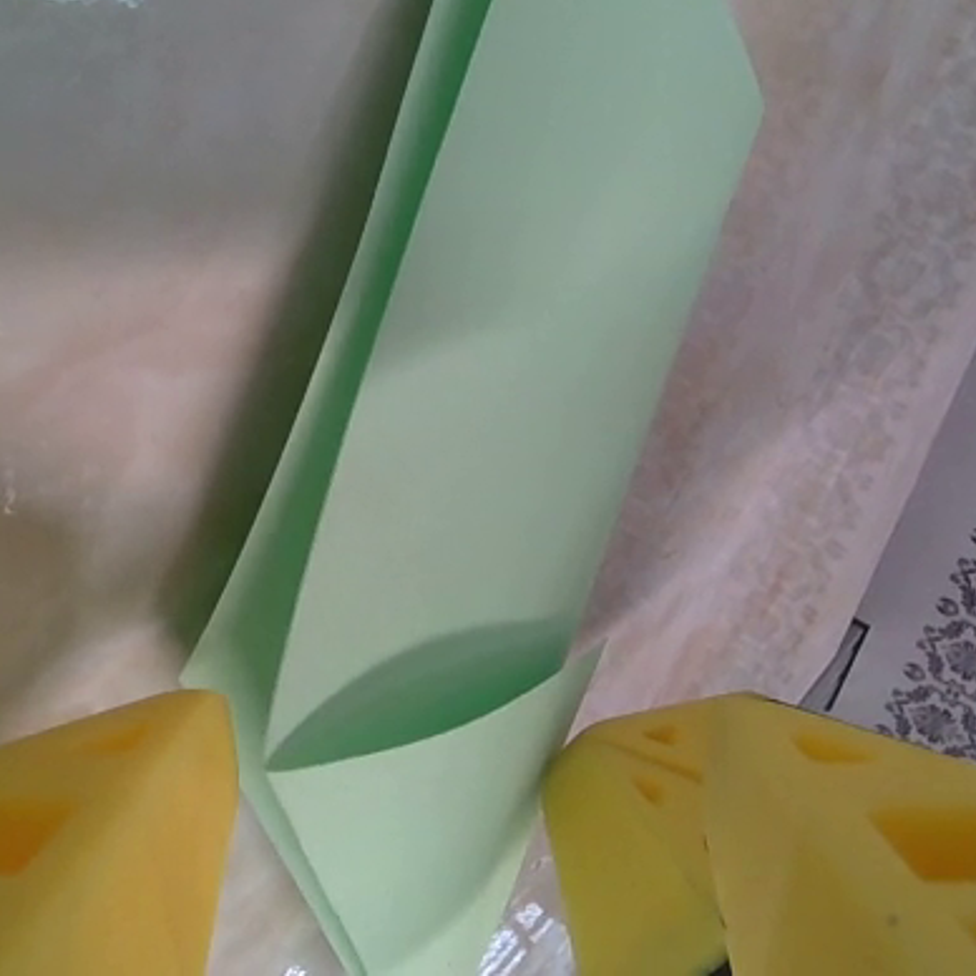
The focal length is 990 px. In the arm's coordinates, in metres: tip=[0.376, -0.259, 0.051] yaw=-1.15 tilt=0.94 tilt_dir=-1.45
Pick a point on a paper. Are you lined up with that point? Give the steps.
Paper: pixel (383, 647)
Going straight down, the gripper lands at: (258, 589)
Gap right in the picture ~ 0.011 m
Gap up in the picture ~ -0.017 m
Picture right, in the arm's axes = (cos(yaw), sin(yaw)) = (cos(-1.15), sin(-1.15)) = (0.408, -0.913)
Picture up, in the arm's axes = (-sin(yaw), cos(yaw)) = (0.913, 0.408)
Move = gap right * picture right + gap up * picture up = 0.011 * (0.408, -0.913) + (-0.017) * (0.913, 0.408) = (-0.011, -0.017) m
New position = tip + move = (0.376, -0.259) + (-0.011, -0.017) = (0.365, -0.276) m
Distance to move = sqrt((-0.011)**2 + (-0.017)**2) = 0.02025 m
Lined up (within 0.02 m)? 0.02025 >= 0.02, so no
